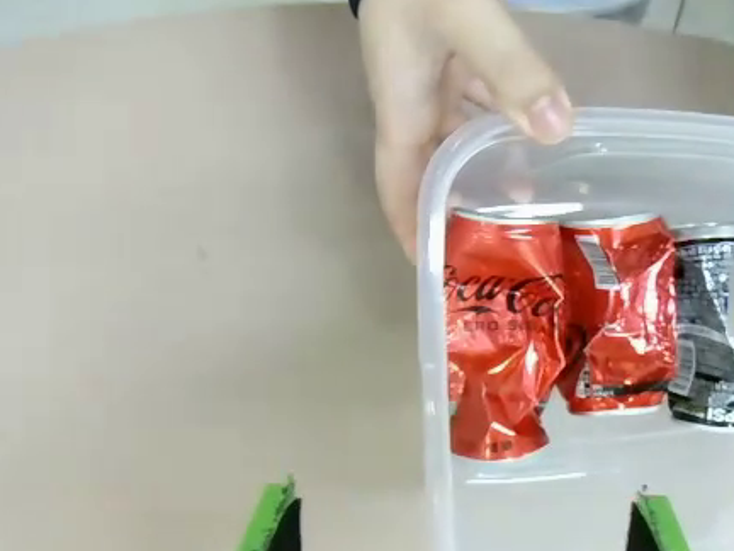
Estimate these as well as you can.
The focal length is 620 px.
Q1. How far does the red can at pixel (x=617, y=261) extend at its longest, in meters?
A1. 0.097

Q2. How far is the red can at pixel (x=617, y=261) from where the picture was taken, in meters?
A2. 0.282

